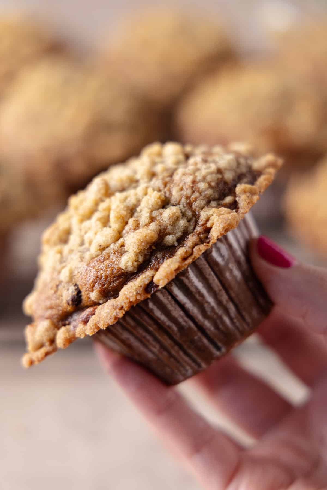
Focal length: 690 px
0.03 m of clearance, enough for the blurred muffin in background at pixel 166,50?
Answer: no
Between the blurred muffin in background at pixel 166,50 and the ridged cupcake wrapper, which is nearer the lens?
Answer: The ridged cupcake wrapper is closer to the camera.
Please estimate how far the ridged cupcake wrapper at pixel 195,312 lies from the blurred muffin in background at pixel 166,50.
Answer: About 0.229 m apart.
